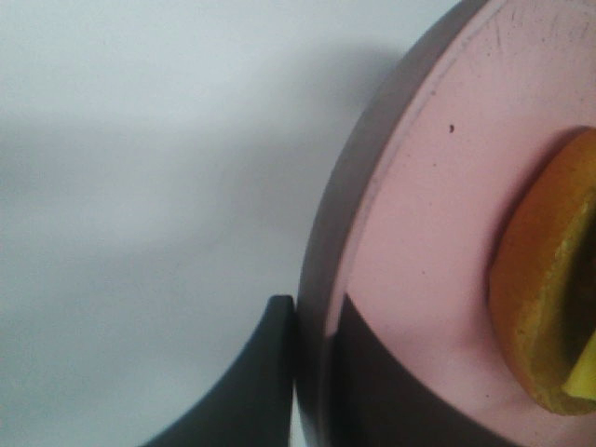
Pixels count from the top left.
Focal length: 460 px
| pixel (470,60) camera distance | 4.5in |
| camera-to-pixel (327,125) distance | 9.4in |
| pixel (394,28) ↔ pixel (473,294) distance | 6.0in |
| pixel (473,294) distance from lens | 5.9in |
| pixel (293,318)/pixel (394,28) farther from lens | Pixel (394,28) |
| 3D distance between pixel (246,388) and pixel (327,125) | 7.1in |
